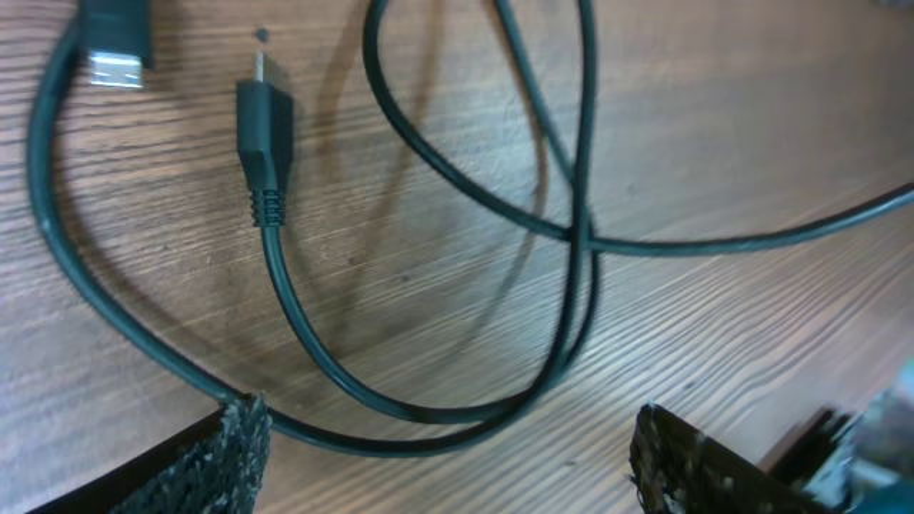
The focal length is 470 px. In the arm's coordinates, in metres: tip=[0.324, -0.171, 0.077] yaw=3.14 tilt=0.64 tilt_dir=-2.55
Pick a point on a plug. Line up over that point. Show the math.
Plug: pixel (264, 106)
Where the gripper would land: (327, 323)
Gap right in the picture ≈ -0.022 m
Gap up in the picture ≈ 0.073 m
Picture right, in the arm's axes = (cos(yaw), sin(yaw)) = (cos(3.14), sin(3.14)) = (-1.000, 0.002)
Picture up, in the arm's axes = (-sin(yaw), cos(yaw)) = (-0.002, -1.000)
Move = gap right × picture right + gap up × picture up = -0.022 × (-1.000, 0.002) + 0.073 × (-0.002, -1.000) = (0.022, -0.073) m
New position = tip + move = (0.324, -0.171) + (0.022, -0.073) = (0.346, -0.244) m
Length of the move = √(0.022² + (-0.073)²) = 0.076 m
Lined up before the move (within 0.02 m)? 0.076 ≥ 0.02, so no
